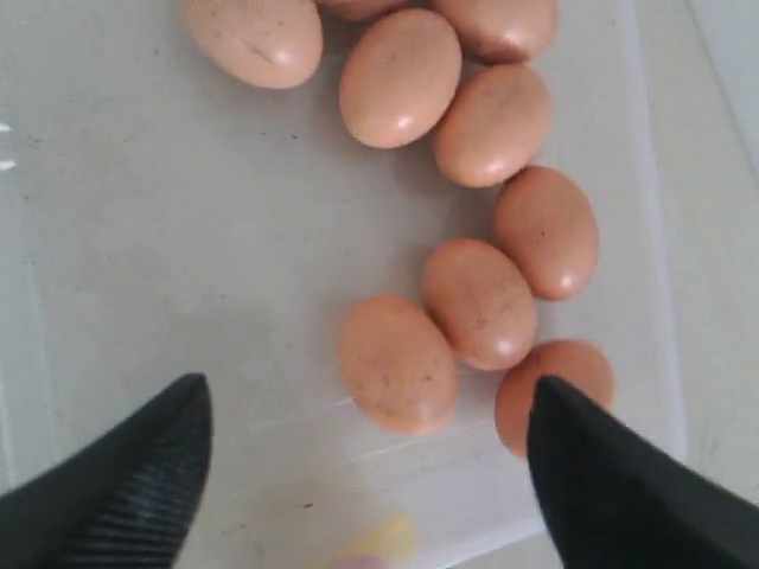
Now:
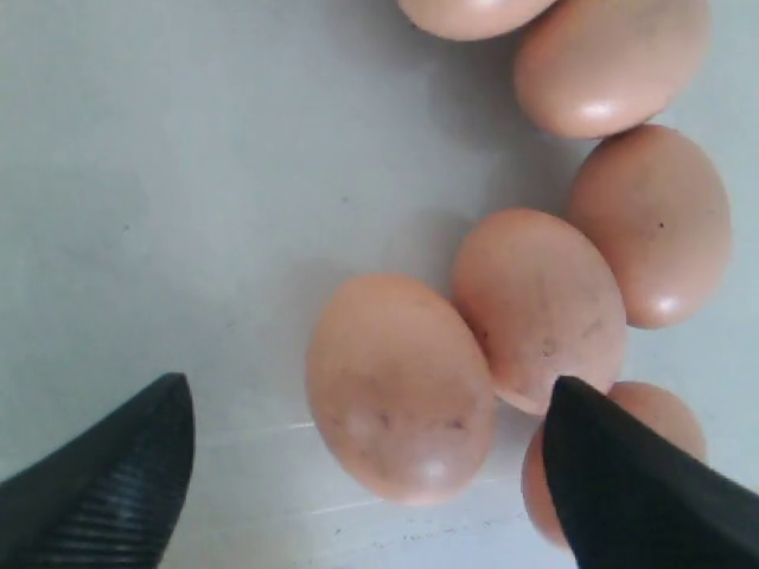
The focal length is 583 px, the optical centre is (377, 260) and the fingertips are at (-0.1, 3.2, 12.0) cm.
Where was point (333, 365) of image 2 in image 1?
[352, 356]
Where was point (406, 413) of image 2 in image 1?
[397, 376]
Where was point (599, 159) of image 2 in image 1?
[504, 194]
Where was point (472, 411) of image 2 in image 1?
[436, 368]
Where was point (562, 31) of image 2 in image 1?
[454, 128]
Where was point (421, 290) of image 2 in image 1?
[398, 303]
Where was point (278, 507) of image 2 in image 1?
[338, 456]
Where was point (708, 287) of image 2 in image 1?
[587, 266]
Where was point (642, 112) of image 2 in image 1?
[517, 163]
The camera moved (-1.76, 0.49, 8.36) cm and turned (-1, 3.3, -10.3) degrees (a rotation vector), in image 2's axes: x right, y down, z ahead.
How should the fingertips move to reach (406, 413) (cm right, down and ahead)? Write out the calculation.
Same point in image 1: (397, 376)
Lens distortion: small
Corrected for the turn = (397, 376) rotated by (1, -3.3, 10.3) degrees = (343, 364)
Shift in x = 343 - 406 = -63 px
Pixels from centre = 343 - 377 = -34 px
Depth = (focal length * move right - pixels from centre * move ahead) / shift = (583 * (-1.76) - (-34) * 8.36) / (-63) = (-1026.08 - (-284.24)) / (-63) = -741.84 / (-63) = 11.8 cm
Right of the camera = (x - centre x) * depth / focal length = (406 - 377) * 11.8 / 583 = 0.6 cm
Down from the camera = (y - centre y) * depth / focal length = (413 - 260) * 11.8 / 583 = 3.1 cm
From the fingertips = (right, down, depth) - fingertips = (0.6, 3.1, 11.8) - (-0.1, 3.2, 12.0) = (0.7, -0.1, -0.2) cm
Between the fingers? yes
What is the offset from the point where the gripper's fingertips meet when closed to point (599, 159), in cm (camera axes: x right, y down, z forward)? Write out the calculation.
Same point in image 1: (504, 194)
Lens distortion: small
Corrected for the turn = (504, 194) rotated by (1, -3.3, 10.3) degrees = (480, 205)
Shift in x = 480 - 599 = -119 px
Pixels from centre = 480 - 377 = 103 px
Depth = (focal length * move right - pixels from centre * move ahead) / shift = (583 * (-1.76) - 103 * 8.36) / (-119) = (-1026.08 - 861.08) / (-119) = -1887.16 / (-119) = 15.9 cm
Right of the camera = (x - centre x) * depth / focal length = (599 - 377) * 15.9 / 583 = 6.1 cm
Down from the camera = (y - centre y) * depth / focal length = (159 - 260) * 15.9 / 583 = -2.8 cm
From the fingertips = (right, down, depth) - fingertips = (6.1, -2.8, 15.9) - (-0.1, 3.2, 12.0) = (6.2, -6.0, 3.9) cm
Between the fingers? no
